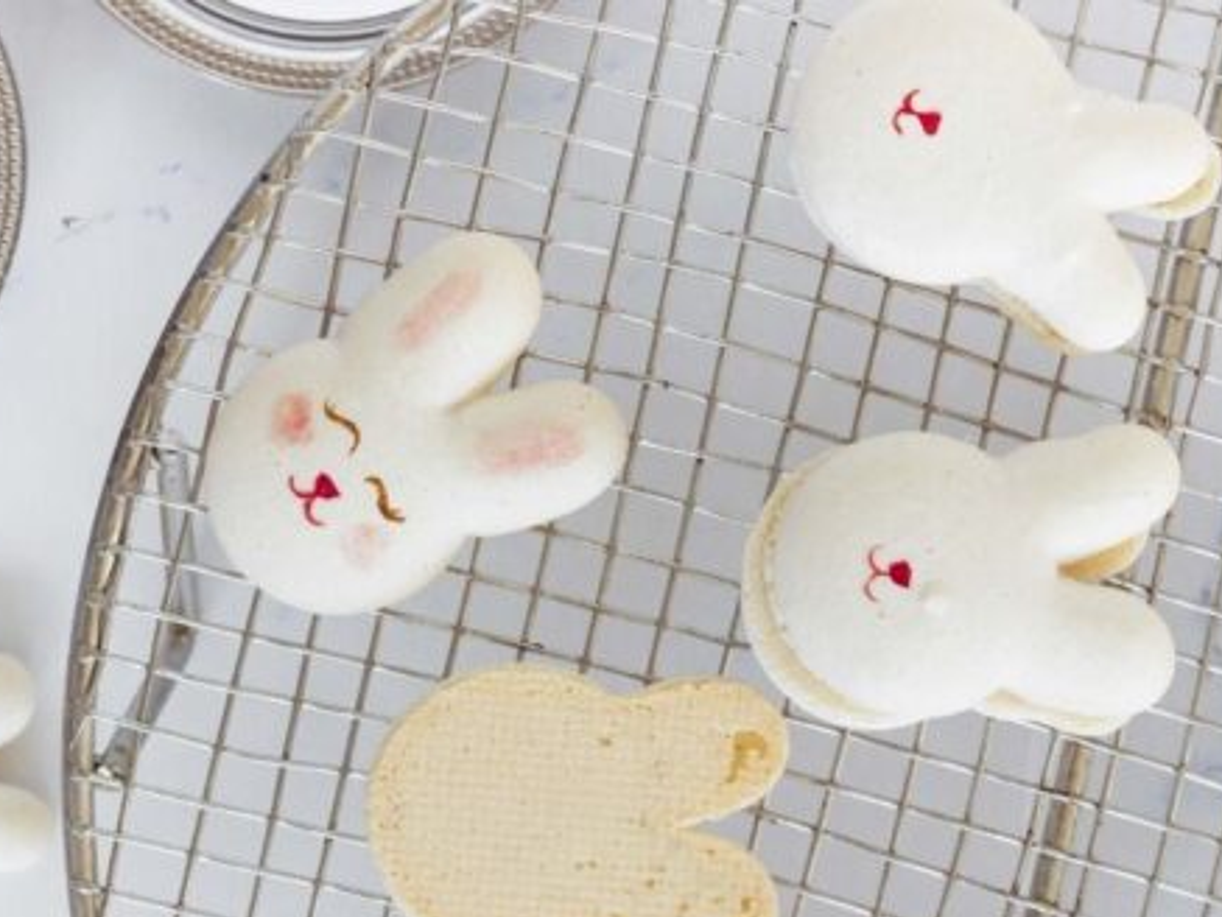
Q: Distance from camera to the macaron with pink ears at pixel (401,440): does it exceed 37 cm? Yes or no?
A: yes
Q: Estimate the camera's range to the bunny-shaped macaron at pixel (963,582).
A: about 47.2 cm
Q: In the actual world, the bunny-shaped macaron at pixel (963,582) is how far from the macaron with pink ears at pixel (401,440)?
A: about 8.3 cm
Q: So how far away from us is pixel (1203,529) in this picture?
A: about 55.9 cm
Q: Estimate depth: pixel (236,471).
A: about 49.0 cm
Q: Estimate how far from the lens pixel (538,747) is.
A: about 49.0 cm
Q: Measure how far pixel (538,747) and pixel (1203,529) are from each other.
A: about 13.5 cm
